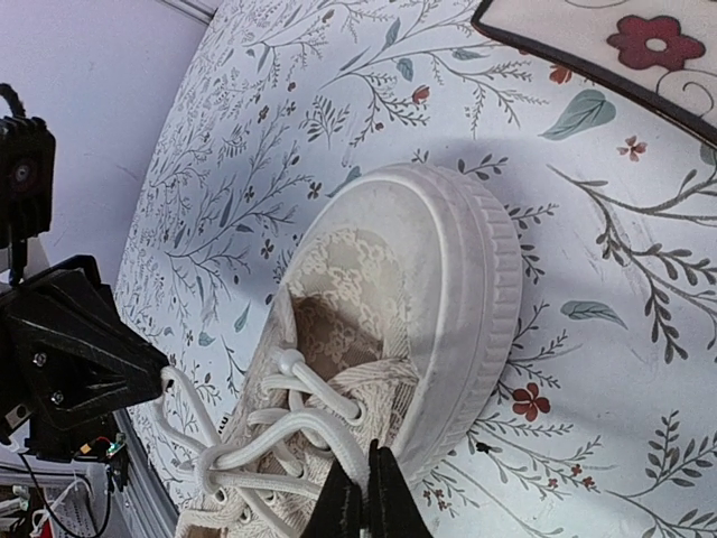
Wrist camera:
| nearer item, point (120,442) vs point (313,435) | Point (313,435) |
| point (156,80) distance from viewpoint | 61 centimeters |
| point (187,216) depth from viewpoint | 38 centimeters |
